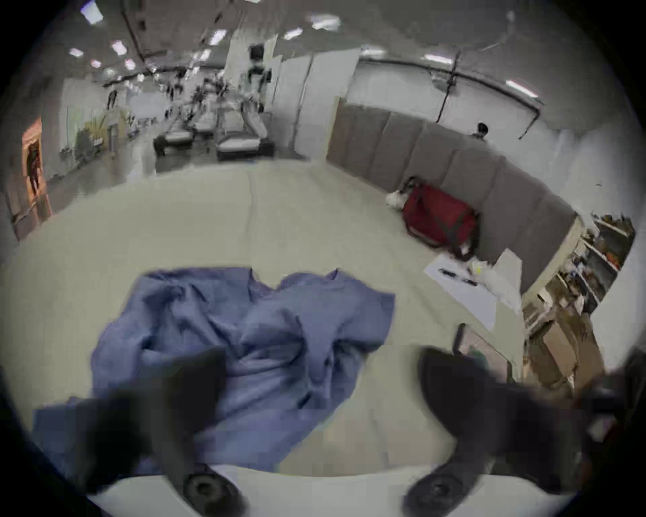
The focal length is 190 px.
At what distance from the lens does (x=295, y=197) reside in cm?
52.1

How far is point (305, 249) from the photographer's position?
0.354 meters

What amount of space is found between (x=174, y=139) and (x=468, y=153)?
11.921ft

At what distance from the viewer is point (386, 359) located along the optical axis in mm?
221

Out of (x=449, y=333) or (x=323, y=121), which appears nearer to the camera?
(x=449, y=333)

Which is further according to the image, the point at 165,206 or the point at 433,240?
the point at 433,240

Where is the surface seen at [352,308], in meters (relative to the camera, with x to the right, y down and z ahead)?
(0.032, 0.053, 0.201)

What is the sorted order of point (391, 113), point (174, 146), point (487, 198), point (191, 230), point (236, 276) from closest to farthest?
point (236, 276) → point (191, 230) → point (487, 198) → point (391, 113) → point (174, 146)

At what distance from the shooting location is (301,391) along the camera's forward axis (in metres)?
0.158

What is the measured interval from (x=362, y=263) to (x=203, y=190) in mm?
484

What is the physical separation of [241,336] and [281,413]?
87 mm

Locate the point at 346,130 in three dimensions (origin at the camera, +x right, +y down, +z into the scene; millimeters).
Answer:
(115, -643, 809)

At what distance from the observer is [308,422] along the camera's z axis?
5.45 inches

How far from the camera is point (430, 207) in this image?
518mm

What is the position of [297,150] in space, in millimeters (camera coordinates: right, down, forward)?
(-433, -1804, 2834)

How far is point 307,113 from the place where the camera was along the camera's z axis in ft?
7.825

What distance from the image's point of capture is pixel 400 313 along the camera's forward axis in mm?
287

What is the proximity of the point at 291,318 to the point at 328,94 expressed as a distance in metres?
2.920

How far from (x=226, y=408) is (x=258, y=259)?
23.0 cm

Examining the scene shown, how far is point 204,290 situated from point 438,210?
61.4 cm

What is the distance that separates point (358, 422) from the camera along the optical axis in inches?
6.11

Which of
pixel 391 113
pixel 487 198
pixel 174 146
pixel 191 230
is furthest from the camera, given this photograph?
pixel 174 146
